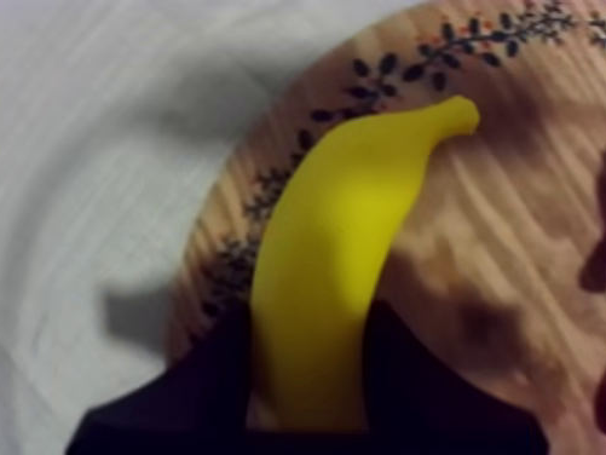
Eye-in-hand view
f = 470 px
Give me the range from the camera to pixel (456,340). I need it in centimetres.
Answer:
16.2 cm
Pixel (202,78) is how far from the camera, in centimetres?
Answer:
17.4 cm
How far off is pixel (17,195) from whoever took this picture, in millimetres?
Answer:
183 mm
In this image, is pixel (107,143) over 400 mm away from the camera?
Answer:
No
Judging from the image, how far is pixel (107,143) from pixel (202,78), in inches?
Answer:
1.9 in
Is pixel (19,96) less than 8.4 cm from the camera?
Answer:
No
